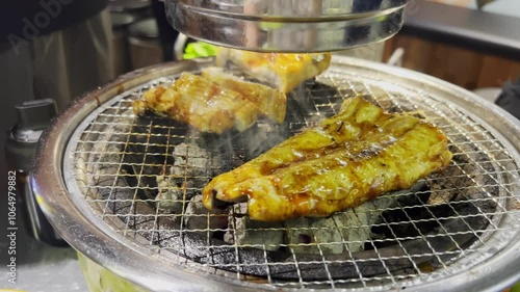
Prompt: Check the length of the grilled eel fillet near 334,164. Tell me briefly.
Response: 15.9 cm, roughly.

